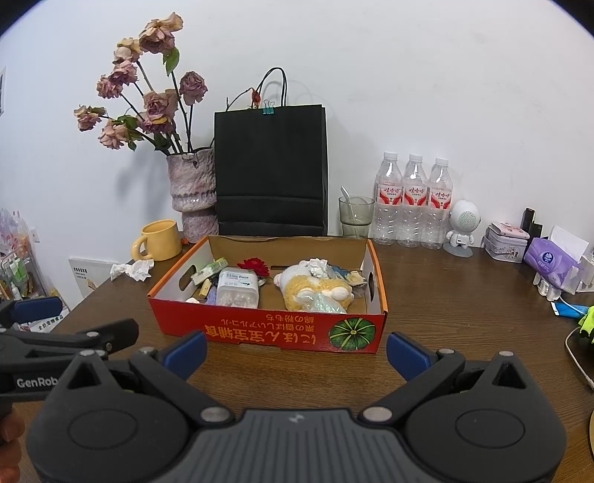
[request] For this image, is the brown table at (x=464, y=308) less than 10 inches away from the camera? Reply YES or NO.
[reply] NO
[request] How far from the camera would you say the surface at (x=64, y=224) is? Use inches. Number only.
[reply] 36.8
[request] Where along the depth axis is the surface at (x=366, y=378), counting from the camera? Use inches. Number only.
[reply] 12.5
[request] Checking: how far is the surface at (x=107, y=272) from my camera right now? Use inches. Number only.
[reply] 38.9
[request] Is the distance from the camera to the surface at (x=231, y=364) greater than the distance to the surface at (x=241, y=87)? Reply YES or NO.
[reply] NO
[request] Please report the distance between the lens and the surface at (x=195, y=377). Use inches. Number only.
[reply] 12.6
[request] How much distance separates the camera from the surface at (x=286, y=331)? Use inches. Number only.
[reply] 13.7
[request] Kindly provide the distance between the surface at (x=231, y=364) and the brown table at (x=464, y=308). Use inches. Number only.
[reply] 15.8
